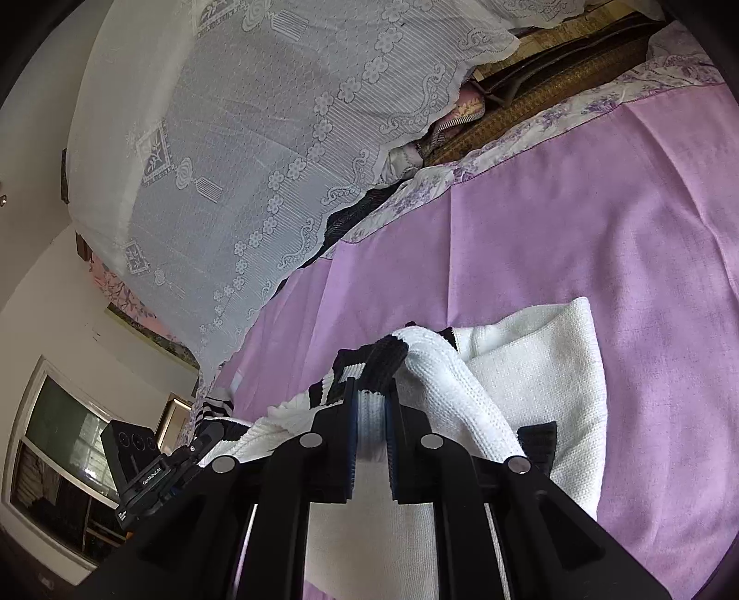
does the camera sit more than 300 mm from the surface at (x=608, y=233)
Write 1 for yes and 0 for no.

0

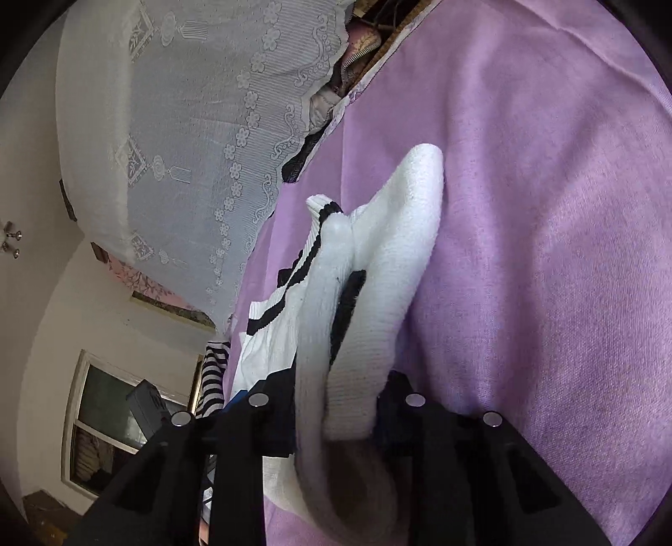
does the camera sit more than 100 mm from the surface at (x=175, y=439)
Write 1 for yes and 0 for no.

0

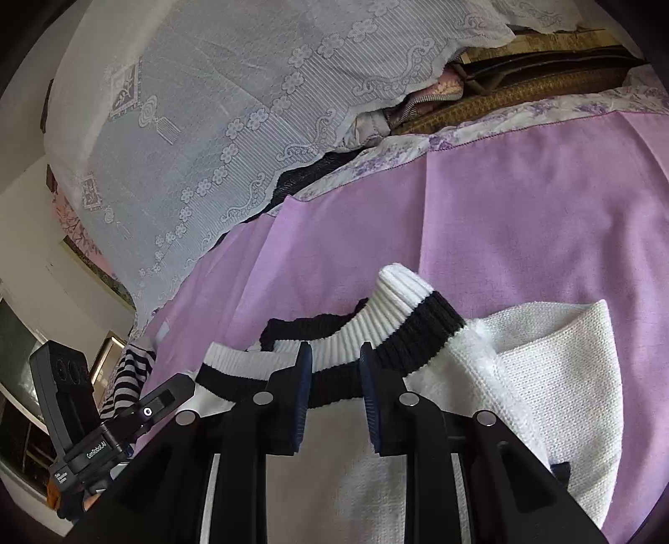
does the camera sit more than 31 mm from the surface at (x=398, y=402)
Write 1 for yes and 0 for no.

1

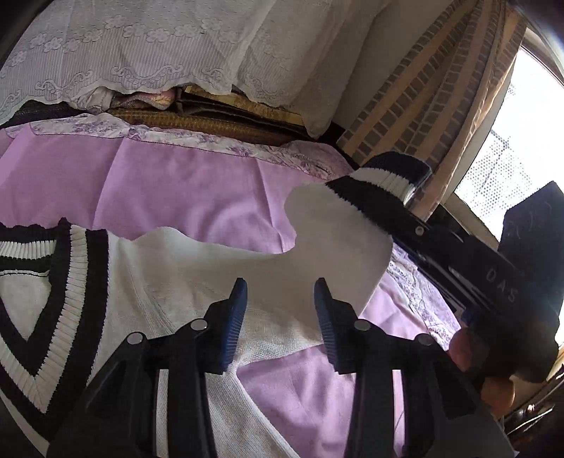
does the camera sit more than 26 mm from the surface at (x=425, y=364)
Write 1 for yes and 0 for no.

1

